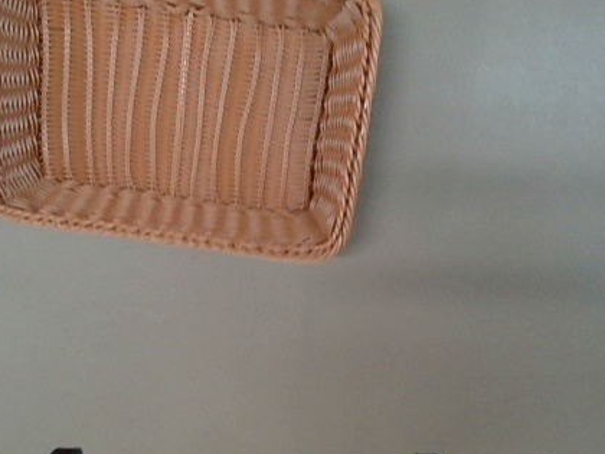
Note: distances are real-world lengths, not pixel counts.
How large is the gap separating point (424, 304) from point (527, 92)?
0.232 m

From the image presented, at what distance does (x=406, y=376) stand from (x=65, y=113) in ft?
1.460

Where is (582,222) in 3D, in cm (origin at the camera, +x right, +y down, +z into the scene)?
(28.7, -0.4, 58.2)

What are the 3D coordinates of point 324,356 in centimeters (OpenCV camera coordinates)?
(2.4, 14.1, 59.8)

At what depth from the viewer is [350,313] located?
590 millimetres

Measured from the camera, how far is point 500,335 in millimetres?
600

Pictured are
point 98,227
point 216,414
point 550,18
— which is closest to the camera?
point 98,227

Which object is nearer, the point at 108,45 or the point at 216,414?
the point at 108,45

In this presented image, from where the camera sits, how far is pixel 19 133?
1.730 feet

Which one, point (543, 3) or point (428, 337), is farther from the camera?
point (428, 337)

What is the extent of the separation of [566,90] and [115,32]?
43.4 centimetres

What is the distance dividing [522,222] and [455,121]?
0.410 ft

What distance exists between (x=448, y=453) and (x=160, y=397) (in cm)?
33.3

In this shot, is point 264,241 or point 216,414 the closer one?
point 264,241

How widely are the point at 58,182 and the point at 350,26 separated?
318 mm

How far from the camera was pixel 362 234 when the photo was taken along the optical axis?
576 mm

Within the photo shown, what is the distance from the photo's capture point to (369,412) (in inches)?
24.06

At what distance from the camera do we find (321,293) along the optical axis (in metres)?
0.585

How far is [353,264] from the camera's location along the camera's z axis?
581 mm

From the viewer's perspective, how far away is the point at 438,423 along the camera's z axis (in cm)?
61.6

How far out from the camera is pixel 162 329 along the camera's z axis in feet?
1.923

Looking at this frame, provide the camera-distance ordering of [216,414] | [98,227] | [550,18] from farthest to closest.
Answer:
1. [216,414]
2. [550,18]
3. [98,227]

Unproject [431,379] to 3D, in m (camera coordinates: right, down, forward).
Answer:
(0.141, 0.168, 0.606)
